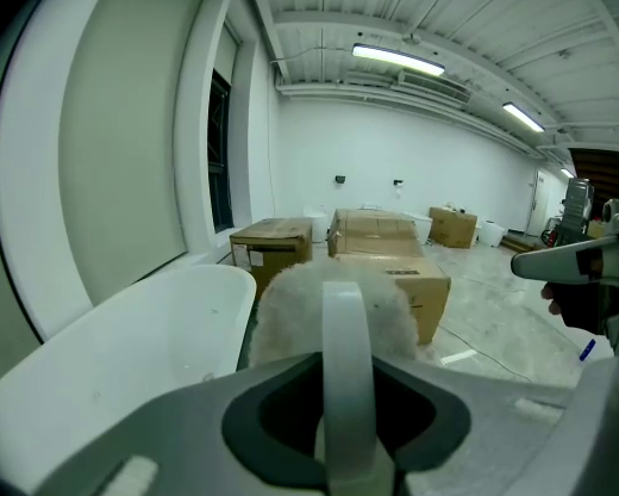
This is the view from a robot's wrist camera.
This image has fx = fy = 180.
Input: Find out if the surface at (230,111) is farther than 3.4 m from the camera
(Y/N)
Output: N
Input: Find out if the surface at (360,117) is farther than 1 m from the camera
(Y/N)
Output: Y
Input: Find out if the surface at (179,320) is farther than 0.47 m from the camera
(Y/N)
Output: Y
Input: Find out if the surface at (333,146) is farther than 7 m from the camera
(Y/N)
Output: N
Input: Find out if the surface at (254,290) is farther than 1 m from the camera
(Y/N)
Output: N
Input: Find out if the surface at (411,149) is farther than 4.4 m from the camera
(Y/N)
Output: N
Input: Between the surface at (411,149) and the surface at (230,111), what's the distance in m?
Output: roughly 2.86 m
